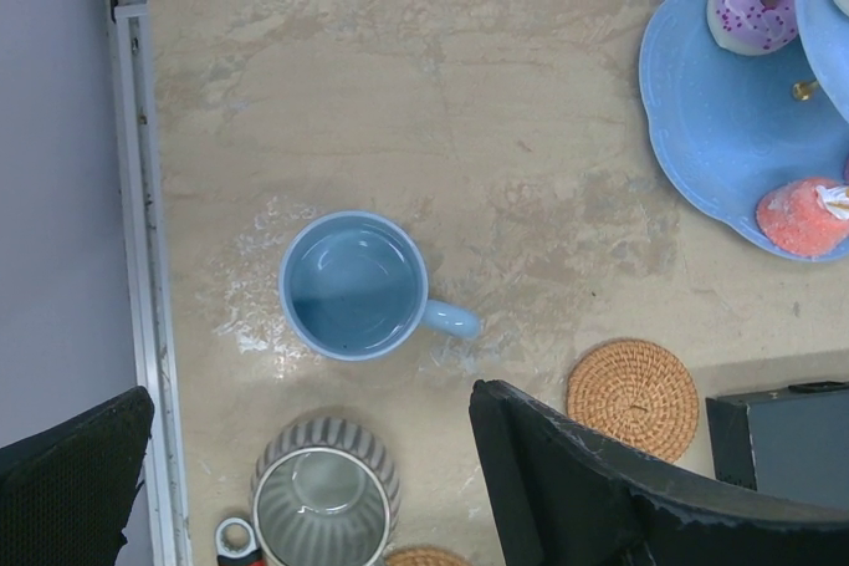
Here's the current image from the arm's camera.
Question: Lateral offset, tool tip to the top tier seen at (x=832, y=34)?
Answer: right: 27.3 centimetres

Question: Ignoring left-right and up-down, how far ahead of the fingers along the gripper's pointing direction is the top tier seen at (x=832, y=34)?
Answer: 22.3 centimetres

